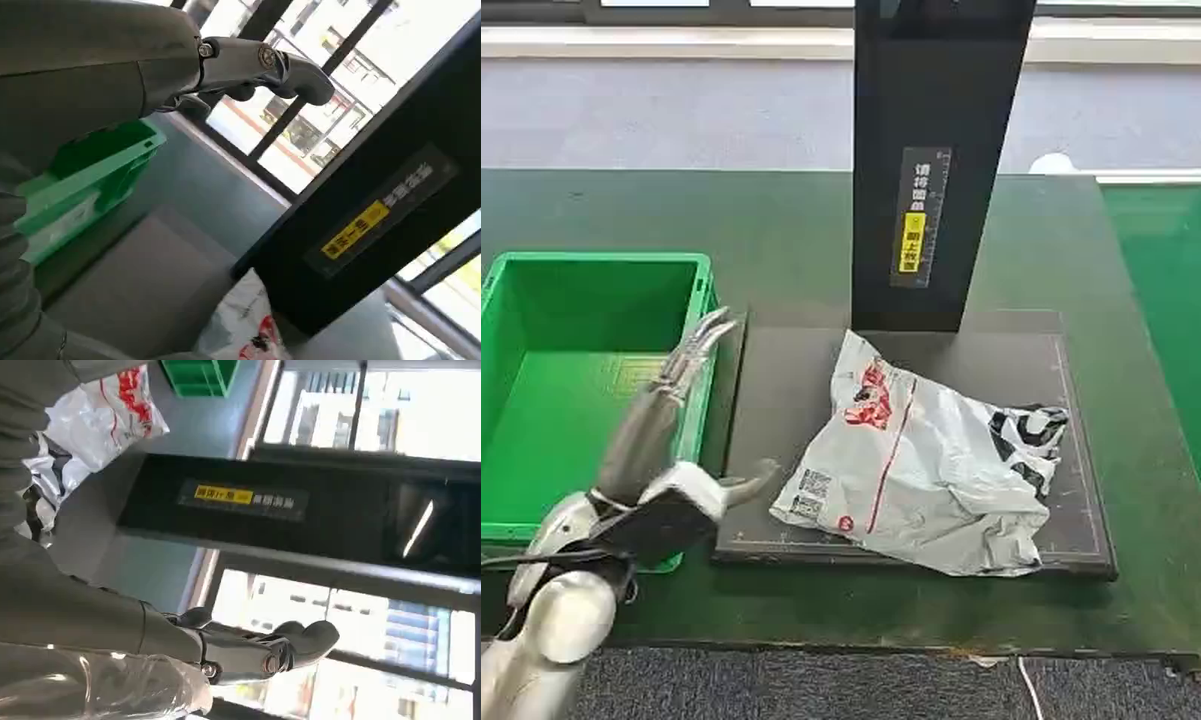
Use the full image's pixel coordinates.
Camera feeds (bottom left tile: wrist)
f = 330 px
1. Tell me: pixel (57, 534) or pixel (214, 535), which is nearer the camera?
Pixel (57, 534)
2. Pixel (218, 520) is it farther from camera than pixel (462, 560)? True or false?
True
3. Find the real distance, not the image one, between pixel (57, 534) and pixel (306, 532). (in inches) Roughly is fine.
13 inches
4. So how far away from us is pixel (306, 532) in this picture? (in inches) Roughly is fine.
19 inches
